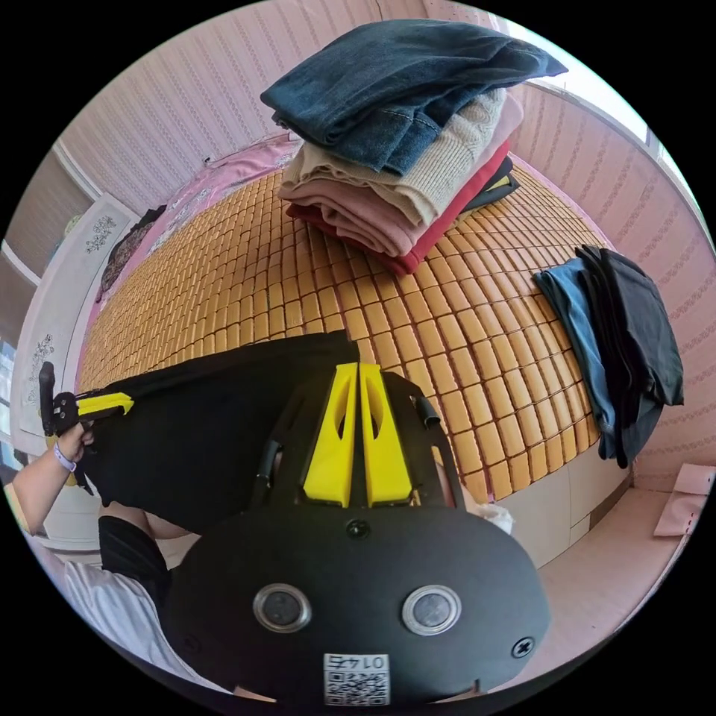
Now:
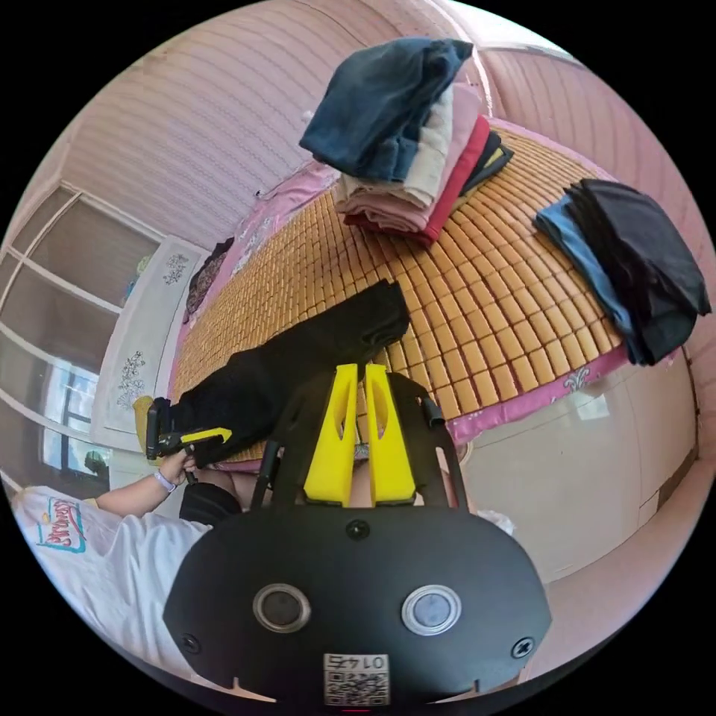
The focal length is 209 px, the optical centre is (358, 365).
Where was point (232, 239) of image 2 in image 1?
[164, 207]
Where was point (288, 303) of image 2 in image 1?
[194, 313]
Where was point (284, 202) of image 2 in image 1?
[229, 174]
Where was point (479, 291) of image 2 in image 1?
[461, 361]
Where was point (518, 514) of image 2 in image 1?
hidden
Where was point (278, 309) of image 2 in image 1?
[182, 318]
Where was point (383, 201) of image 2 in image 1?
[356, 197]
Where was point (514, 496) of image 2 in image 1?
hidden
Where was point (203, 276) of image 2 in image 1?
[123, 247]
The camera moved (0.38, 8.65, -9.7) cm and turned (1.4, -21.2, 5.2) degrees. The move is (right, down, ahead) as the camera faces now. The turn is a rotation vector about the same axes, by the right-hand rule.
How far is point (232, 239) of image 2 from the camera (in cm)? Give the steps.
In image 1: (164, 207)
Lens distortion: too large to triangulate
Estimated depth ~ 124.4 cm
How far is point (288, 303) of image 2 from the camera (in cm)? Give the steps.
In image 1: (194, 313)
Lens distortion: too large to triangulate
Estimated depth ~ 46.7 cm
